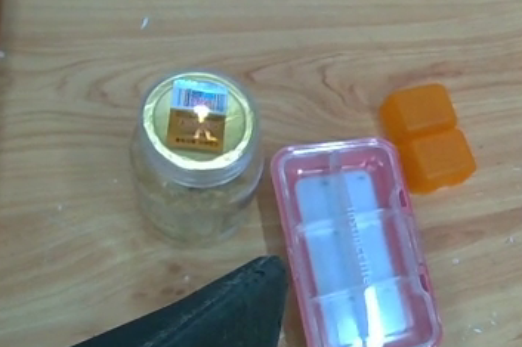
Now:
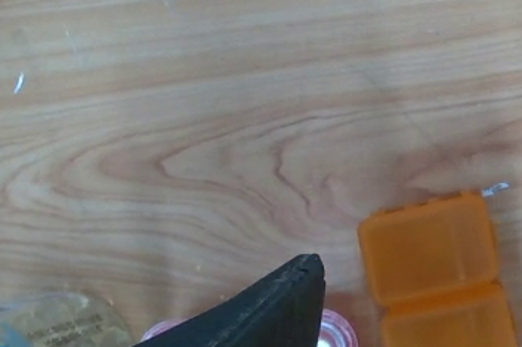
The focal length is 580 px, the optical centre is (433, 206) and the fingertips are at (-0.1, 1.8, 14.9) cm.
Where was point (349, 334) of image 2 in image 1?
[393, 148]
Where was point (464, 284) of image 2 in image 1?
[447, 122]
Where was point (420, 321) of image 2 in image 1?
[429, 140]
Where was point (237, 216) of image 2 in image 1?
[302, 105]
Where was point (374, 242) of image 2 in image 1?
[400, 101]
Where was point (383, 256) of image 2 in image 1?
[406, 107]
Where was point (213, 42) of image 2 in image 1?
[274, 11]
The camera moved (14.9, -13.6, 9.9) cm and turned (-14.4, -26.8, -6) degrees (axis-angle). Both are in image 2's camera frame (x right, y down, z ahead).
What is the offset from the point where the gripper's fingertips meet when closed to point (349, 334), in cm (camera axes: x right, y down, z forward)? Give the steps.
In image 1: (393, 148)
Lens distortion: small
Corrected for the turn = (393, 148) rotated by (14.4, 26.8, 6) degrees = (702, -10)
Disparity in x = 702 - 349 = 353 px
Pixels from centre = 702 - 433 = 269 px
Depth = (focal length * move right - pixels from centre * move ahead) / disparity = (580 * 14.9 - 269 * 9.9) / 353 = (8642 - 2663.1) / 353 = 5978.9 / 353 = 16.9 cm
Right of the camera = (x - centre x) * depth / focal length = (349 - 433) * 16.9 / 580 = -2.4 cm
Down from the camera = (y - centre y) * depth / focal length = (334 - 206) * 16.9 / 580 = 3.7 cm
Offset = (right, down, depth) - fingertips = (-2.4, 3.7, 16.9) - (-0.1, 1.8, 14.9) = (-2.3, 1.9, 2.0) cm
Between the fingers? no
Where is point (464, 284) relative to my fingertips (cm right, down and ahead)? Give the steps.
In image 1: (447, 122)
Lens distortion: small
Corrected for the turn = (447, 122) rotated by (14.4, 26.8, 6) degrees = (779, -44)
Disparity in y = -44 - 284 = -328 px
Pixels from centre = -44 - 206 = -250 px
Depth = (focal length * move down - pixels from centre * move ahead) / disparity = (580 * (-13.6) - (-250) * 9.9) / (-328) = (-7888 - (-2475)) / (-328) = -5413 / (-328) = 16.5 cm
Right of the camera = (x - centre x) * depth / focal length = (464 - 433) * 16.5 / 580 = 0.9 cm
Down from the camera = (y - centre y) * depth / focal length = (284 - 206) * 16.5 / 580 = 2.2 cm
Offset = (right, down, depth) - fingertips = (0.9, 2.2, 16.5) - (-0.1, 1.8, 14.9) = (1.0, 0.4, 1.6) cm
Between the fingers? maybe
